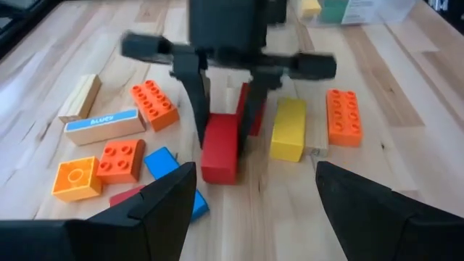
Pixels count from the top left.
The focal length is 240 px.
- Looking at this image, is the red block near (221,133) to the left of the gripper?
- yes
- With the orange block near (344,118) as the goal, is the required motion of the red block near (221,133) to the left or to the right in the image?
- right
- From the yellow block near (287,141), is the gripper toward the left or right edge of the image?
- left
